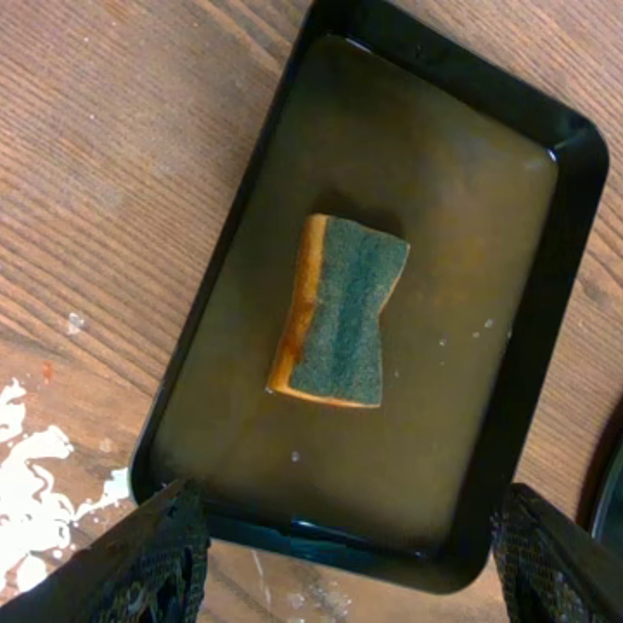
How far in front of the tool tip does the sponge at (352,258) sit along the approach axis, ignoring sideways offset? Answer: approx. 19.3 cm
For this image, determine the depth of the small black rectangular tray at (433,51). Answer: approx. 29.7 cm
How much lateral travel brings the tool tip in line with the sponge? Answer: 0.1 cm right
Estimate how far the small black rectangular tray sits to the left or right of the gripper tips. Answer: 4.4 cm right
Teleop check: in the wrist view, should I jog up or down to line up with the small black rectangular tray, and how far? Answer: 6.6 cm up
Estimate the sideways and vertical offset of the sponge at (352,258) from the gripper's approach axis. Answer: 0.1 cm right; 2.7 cm down
